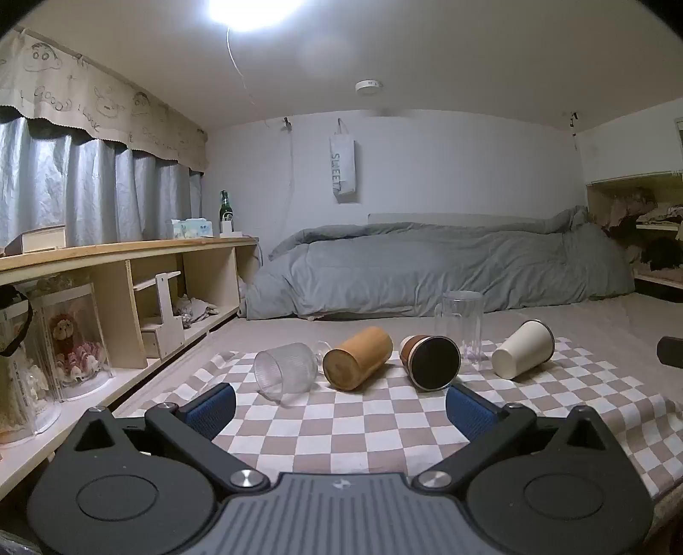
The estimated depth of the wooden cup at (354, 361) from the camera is 46.7 cm.
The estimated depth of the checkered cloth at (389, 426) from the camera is 37.6 cm.
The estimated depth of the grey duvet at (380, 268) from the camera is 125.0 cm.
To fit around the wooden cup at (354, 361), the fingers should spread 6.7 cm.
